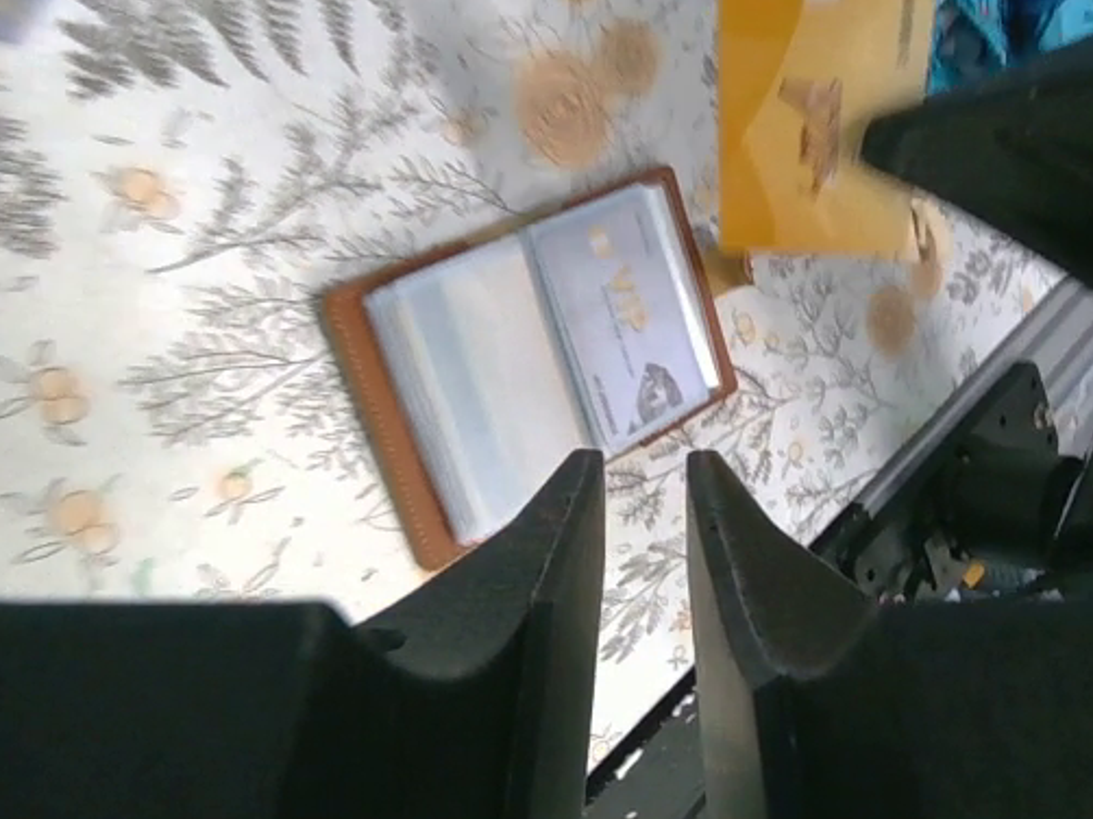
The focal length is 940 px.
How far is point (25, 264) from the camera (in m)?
0.254
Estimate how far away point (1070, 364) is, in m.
0.612
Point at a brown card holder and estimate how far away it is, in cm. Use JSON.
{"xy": [390, 460], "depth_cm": 31.5}
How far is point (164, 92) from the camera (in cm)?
27.5
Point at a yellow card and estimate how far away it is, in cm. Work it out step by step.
Position in the image: (828, 3)
Opposite edges: (719, 92), (917, 100)
Span in pixels = √((917 − 719)² + (100 − 92)²) = 198 px
Real span ≈ 5.2 cm
Distance from the camera = focal length × real span / span in pixels = 940 × 5.2 / 198 = 24.7 cm
